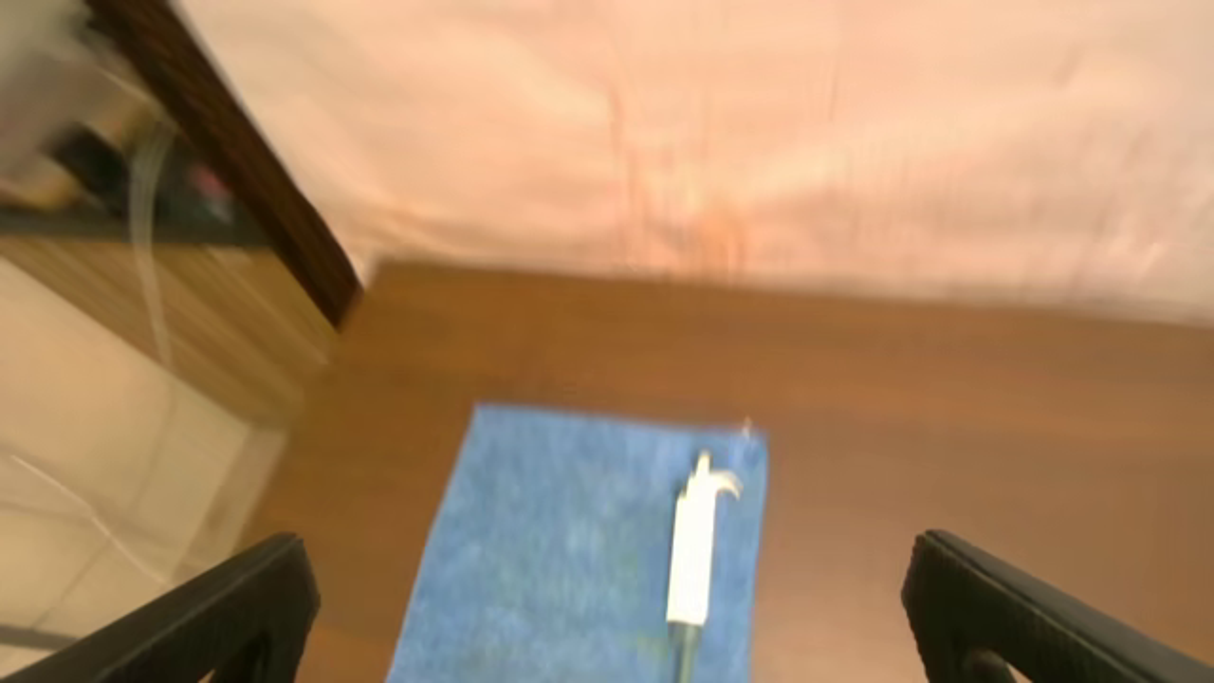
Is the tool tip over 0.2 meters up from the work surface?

yes

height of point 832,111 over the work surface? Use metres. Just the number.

0.208

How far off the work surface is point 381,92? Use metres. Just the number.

0.223

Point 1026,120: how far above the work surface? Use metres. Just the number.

0.206

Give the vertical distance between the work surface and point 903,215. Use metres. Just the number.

0.103

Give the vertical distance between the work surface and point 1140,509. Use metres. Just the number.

0.000

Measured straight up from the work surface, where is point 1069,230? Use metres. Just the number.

0.098

